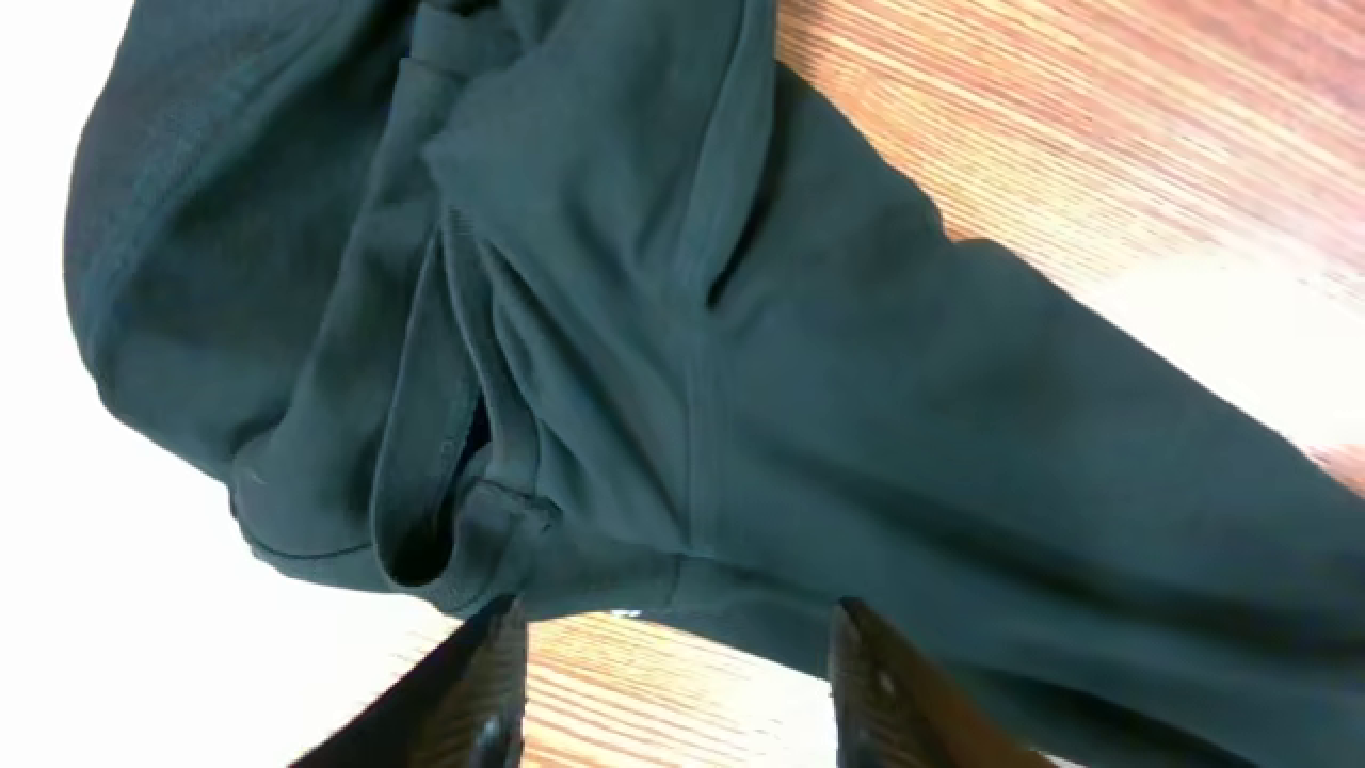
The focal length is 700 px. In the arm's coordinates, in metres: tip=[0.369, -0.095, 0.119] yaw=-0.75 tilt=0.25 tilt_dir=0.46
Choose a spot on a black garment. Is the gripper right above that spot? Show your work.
Black garment: pixel (508, 212)
Where the gripper would land: (644, 403)
Offset right in the picture ≈ -0.039 m
Offset up in the picture ≈ 0.058 m
Picture right, in the arm's axes = (cos(yaw), sin(yaw)) = (cos(-0.75), sin(-0.75)) = (0.732, -0.682)
Picture up, in the arm's axes = (-sin(yaw), cos(yaw)) = (0.682, 0.732)
Move = offset right × picture right + offset up × picture up = -0.039 × (0.732, -0.682) + 0.058 × (0.682, 0.732) = (0.011, 0.069) m
New position = tip + move = (0.369, -0.095) + (0.011, 0.069) = (0.380, -0.026) m
Length of the move = √(0.011² + 0.069²) = 0.070 m
Lined up (within 0.02 m)? 0.070 ≥ 0.02, so no
